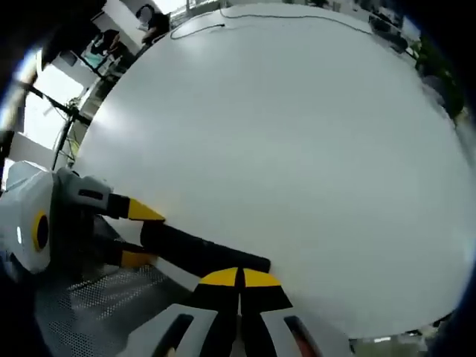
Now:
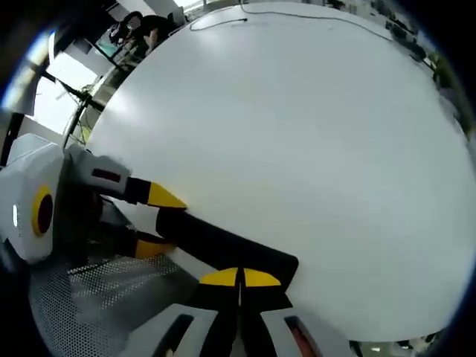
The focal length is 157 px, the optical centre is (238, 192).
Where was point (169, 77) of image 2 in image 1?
[150, 90]
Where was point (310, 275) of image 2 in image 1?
[290, 279]
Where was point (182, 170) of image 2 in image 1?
[161, 183]
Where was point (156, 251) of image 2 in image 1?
[140, 260]
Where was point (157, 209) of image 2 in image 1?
[140, 222]
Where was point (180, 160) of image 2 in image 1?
[159, 172]
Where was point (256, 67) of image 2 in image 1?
[230, 74]
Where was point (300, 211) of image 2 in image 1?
[273, 216]
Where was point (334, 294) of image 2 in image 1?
[317, 296]
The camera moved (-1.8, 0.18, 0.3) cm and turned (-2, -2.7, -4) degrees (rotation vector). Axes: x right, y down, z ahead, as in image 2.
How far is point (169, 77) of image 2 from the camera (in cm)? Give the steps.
Match in image 1: (150, 90)
Lens distortion: too large to triangulate
Depth by eye ≈ 25.1 cm
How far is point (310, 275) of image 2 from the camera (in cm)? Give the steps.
Match in image 1: (290, 279)
Lens distortion: too large to triangulate
Depth by eye ≈ 11.2 cm
